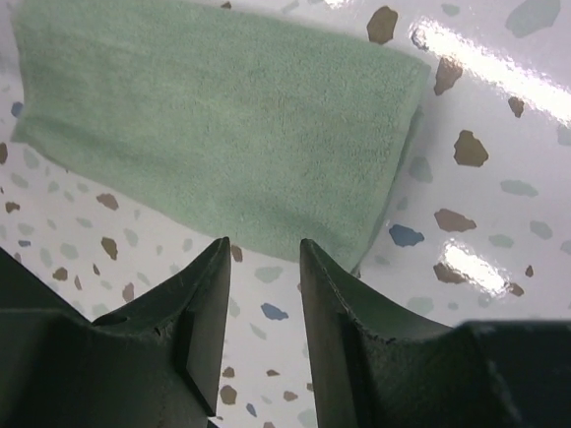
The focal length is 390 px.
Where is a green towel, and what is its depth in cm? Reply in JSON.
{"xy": [256, 127], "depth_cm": 22.5}
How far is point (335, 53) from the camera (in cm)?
19.7
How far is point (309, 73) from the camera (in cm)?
20.4
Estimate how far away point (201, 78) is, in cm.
22.8
